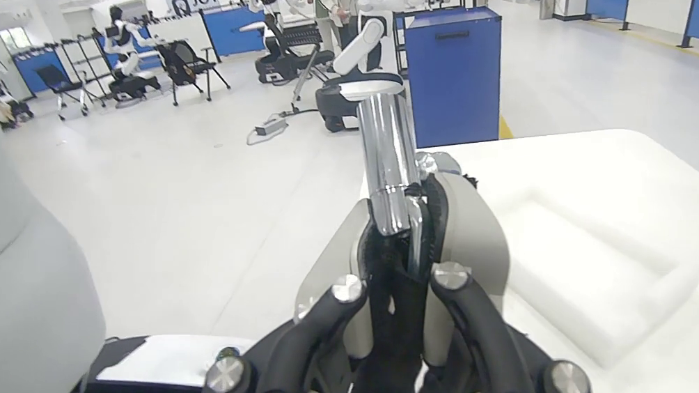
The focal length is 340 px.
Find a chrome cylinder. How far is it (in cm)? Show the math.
Location: (387, 130)
Endpoints: (365, 167), (416, 160)
Span in pixels = √((416 - 365)² + (167 - 160)²) = 51 px
Physical span ≈ 1.8 cm
Distance from the camera = focal length × physical span / span in pixels = 340 × 1.8 / 51 = 12.0 cm
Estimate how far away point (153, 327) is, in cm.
138.7
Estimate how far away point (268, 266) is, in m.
1.62
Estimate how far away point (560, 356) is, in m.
0.33
